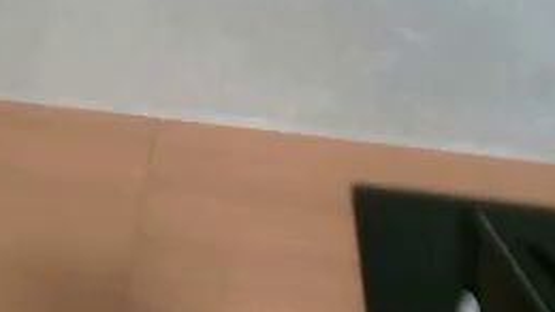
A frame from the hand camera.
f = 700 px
the spot at pixel (229, 105) depth estimate	72.3 centimetres
the spot at pixel (338, 201) observed depth	68.5 centimetres
depth reading for the spot at pixel (159, 157)	67.9 centimetres
the spot at pixel (195, 84) / the spot at pixel (218, 302) distance	23.7 centimetres
farther one between the spot at pixel (218, 302) and the spot at pixel (195, 84)	The spot at pixel (195, 84)
the spot at pixel (349, 263) camera range	62.5 centimetres
the spot at pixel (323, 18) z-depth	66.5 centimetres
